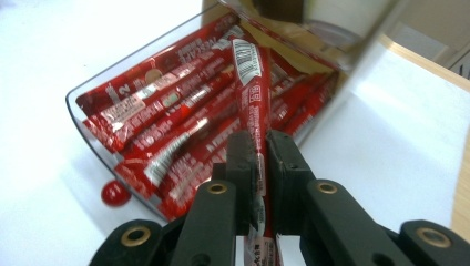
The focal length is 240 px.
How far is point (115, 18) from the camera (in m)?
0.300
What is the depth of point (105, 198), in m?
0.138
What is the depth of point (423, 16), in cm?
132.7
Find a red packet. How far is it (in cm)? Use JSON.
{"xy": [194, 44], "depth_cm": 18.5}
